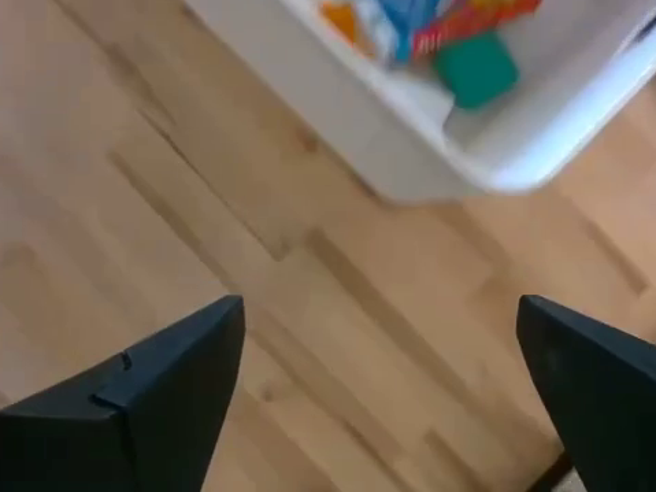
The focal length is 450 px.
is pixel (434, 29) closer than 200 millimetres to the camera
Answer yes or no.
no

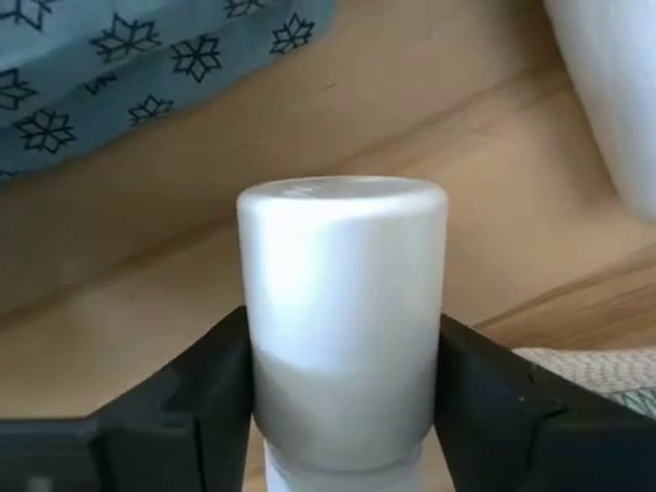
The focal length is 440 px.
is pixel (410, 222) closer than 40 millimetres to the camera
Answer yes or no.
no

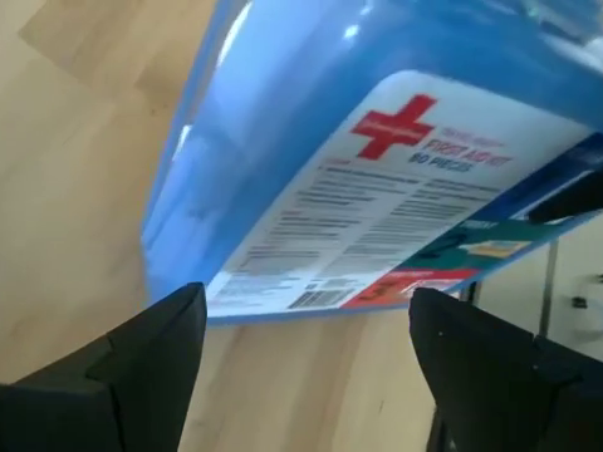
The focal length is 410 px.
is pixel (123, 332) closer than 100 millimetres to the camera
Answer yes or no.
yes

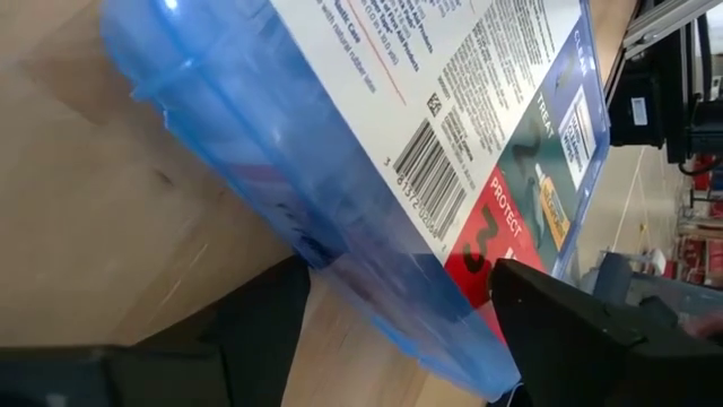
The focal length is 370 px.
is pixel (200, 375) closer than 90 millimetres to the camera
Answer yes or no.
yes

